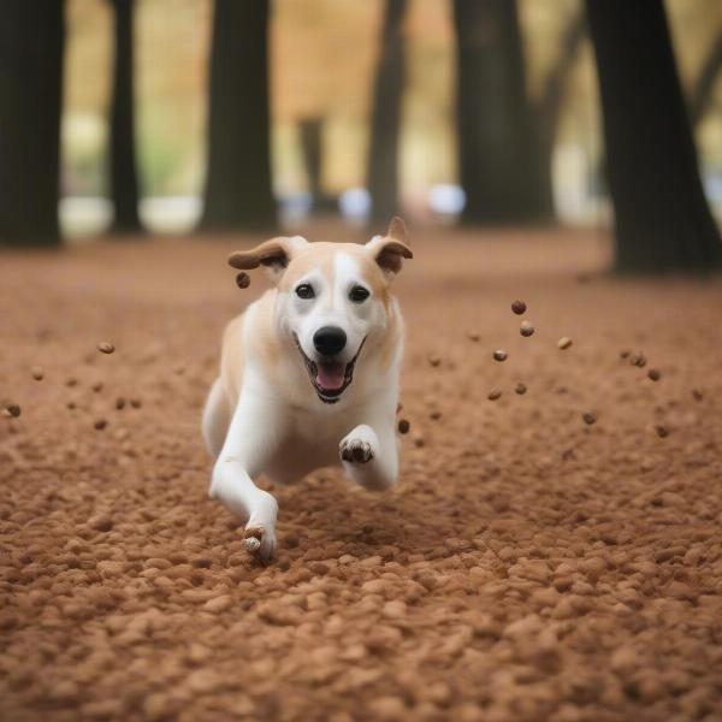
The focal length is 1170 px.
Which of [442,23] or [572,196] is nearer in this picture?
[442,23]

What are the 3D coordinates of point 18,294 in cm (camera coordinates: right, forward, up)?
(-358, 1226, 70)

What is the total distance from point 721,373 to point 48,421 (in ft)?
14.9

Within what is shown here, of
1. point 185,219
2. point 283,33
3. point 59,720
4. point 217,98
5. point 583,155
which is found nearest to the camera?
point 59,720

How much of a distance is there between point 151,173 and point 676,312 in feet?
152

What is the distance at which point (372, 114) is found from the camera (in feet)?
89.3

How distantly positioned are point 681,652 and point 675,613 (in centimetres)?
35

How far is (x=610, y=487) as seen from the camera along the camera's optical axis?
5.57 meters

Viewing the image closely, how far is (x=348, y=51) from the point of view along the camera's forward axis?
1225 inches

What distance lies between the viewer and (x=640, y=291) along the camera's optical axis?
1184cm

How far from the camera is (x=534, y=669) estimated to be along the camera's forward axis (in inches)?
130

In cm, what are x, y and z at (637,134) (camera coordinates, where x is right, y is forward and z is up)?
(289, 1228, 238)

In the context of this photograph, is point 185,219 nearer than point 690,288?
No

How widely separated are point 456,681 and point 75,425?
4160mm

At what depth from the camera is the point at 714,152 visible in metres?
42.8

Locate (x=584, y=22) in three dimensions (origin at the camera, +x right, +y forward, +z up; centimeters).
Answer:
(548, 2881, 832)

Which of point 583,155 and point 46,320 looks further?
point 583,155

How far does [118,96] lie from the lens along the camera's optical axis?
920 inches

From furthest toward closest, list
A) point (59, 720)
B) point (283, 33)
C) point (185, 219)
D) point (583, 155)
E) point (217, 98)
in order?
point (583, 155) → point (185, 219) → point (283, 33) → point (217, 98) → point (59, 720)

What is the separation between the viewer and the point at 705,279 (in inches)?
479

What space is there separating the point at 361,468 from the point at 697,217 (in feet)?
28.8

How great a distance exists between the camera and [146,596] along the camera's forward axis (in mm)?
3986

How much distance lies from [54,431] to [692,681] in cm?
436
